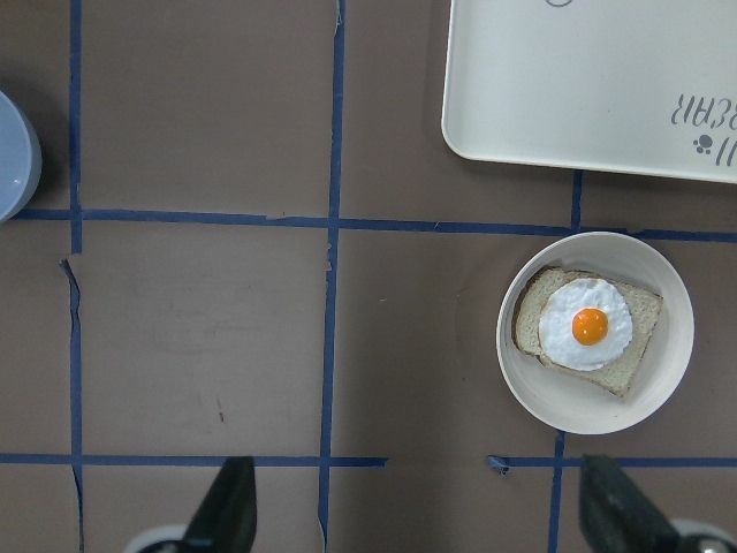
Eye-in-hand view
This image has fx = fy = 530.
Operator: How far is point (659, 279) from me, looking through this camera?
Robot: approximately 20.8 inches
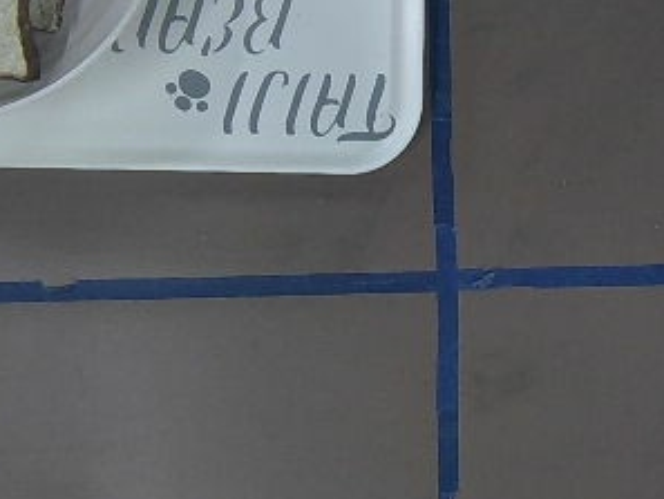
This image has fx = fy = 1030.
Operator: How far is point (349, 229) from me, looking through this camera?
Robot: approximately 19.4 inches
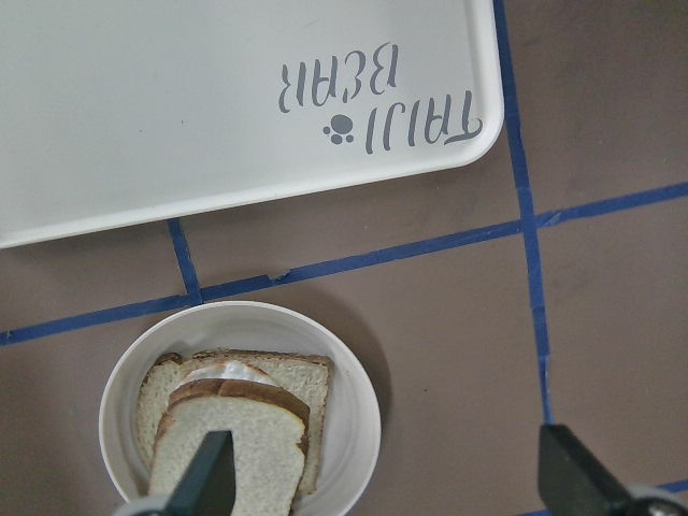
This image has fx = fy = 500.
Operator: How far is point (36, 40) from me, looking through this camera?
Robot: approximately 12.6 inches
